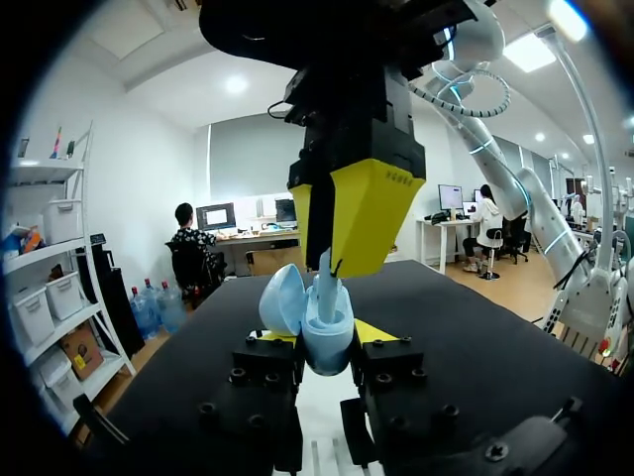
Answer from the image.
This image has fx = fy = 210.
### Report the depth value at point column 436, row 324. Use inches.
roughly 12.3 in

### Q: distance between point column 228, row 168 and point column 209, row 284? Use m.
roughly 1.718 m

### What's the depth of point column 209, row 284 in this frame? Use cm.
roughly 183.1 cm

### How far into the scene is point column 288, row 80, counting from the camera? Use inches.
roughly 73.2 in

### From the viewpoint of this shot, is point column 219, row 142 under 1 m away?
no

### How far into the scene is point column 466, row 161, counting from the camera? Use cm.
roughly 268.3 cm

